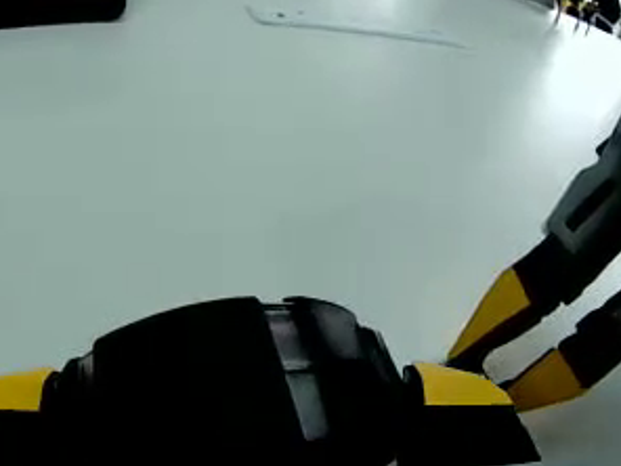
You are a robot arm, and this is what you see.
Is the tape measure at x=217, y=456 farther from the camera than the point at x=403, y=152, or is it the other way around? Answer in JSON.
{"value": "point at x=403, y=152"}
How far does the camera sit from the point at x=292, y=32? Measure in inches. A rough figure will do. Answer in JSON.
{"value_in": 17}
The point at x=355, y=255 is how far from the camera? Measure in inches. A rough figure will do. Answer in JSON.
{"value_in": 9}
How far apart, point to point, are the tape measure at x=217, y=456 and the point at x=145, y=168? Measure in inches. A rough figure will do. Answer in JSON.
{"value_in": 8}
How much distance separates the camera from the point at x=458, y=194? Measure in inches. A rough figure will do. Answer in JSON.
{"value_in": 12}
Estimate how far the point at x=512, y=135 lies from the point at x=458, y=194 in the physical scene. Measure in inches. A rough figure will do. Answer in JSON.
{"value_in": 6}
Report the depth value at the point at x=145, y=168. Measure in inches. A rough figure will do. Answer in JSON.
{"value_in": 10}
